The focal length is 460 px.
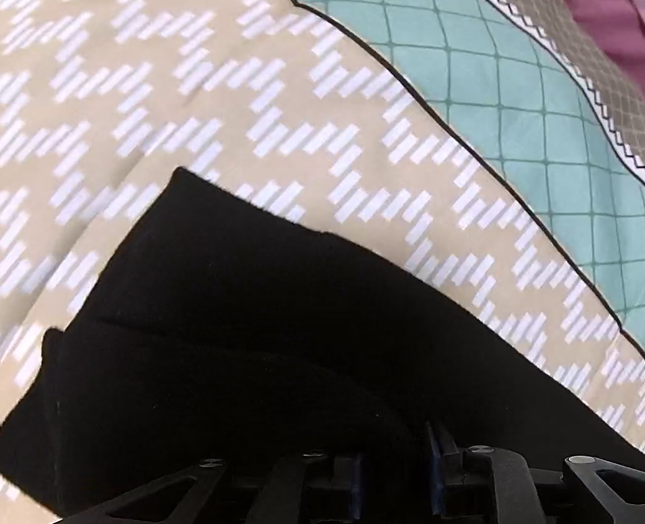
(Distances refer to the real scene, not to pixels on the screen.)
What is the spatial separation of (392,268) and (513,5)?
16.1 cm

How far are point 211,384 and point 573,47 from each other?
0.812ft

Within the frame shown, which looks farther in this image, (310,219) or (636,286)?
(636,286)

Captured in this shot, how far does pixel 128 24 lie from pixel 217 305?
12.0 centimetres

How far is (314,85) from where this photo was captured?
0.564 ft

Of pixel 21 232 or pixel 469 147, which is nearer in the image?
pixel 21 232

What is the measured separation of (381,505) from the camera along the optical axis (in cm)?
12.1

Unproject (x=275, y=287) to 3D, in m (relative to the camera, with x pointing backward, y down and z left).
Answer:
(-0.150, 0.008, 0.015)

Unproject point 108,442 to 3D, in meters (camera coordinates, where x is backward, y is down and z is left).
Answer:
(-0.122, 0.051, 0.066)

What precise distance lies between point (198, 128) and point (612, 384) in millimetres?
227

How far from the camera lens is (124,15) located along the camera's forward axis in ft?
0.515

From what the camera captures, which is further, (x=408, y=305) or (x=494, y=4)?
(x=494, y=4)

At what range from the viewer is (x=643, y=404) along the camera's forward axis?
0.659 ft

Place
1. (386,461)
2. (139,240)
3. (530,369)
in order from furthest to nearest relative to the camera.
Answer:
(530,369) → (139,240) → (386,461)

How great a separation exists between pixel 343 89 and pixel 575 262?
0.131m

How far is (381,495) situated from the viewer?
0.121 m

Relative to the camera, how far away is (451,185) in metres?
0.183

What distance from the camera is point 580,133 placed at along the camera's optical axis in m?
0.197

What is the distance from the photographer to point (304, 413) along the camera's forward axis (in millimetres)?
131

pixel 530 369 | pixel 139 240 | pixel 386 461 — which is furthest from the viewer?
pixel 530 369

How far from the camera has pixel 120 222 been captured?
0.153 m

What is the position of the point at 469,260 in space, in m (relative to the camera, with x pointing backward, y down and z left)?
(-0.185, -0.001, -0.061)

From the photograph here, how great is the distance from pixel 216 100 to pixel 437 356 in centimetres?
12.5
